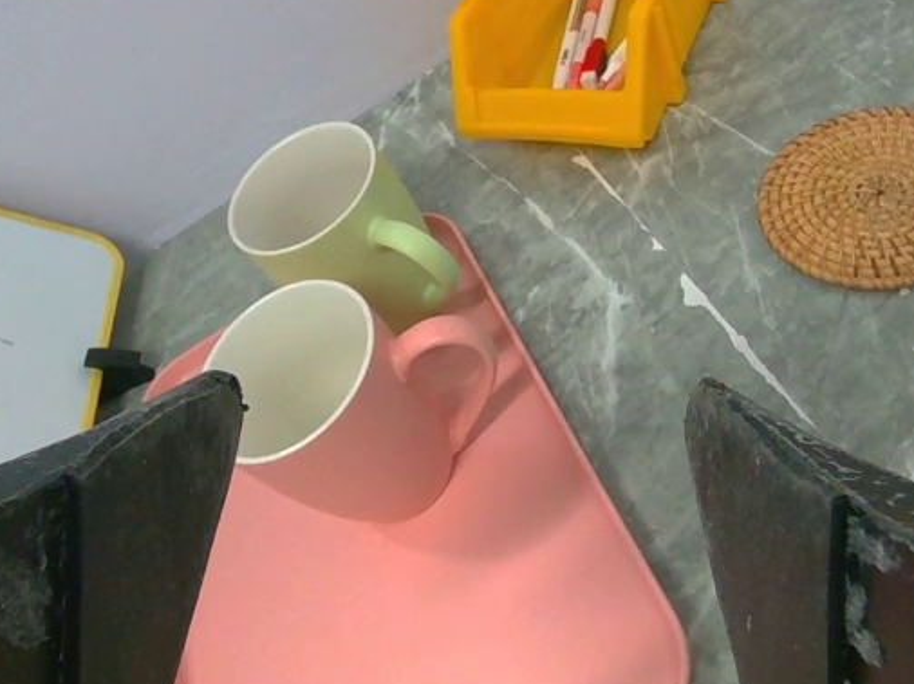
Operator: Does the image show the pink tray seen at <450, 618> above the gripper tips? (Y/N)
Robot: N
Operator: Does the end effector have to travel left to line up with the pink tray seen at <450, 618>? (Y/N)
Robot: Y
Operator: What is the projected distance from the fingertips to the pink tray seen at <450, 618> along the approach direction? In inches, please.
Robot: about 0.9 in
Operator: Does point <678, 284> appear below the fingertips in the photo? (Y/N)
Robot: N
